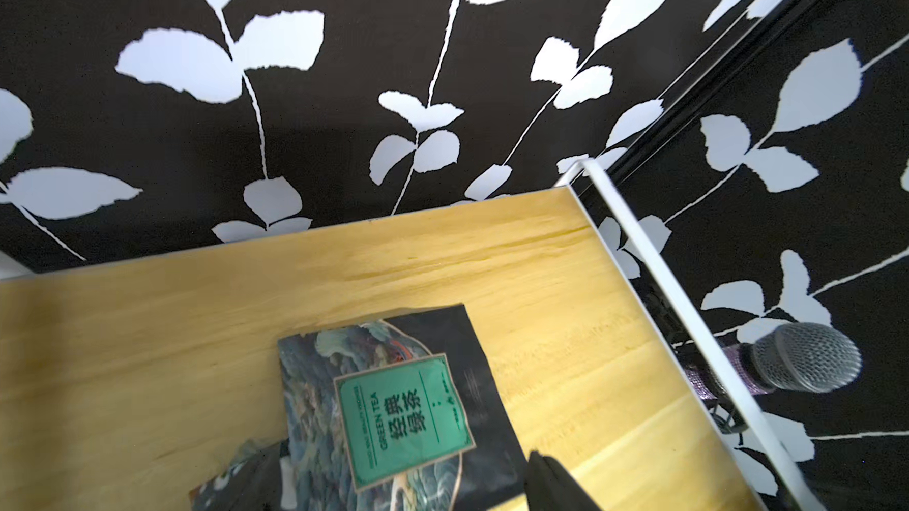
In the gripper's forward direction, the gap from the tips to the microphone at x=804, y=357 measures 14 centimeters.
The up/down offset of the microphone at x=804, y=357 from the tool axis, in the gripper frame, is 8 centimeters down.
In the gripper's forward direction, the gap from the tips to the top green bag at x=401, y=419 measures 3 centimeters.
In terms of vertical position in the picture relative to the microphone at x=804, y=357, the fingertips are further down.
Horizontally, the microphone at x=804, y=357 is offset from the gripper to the right.
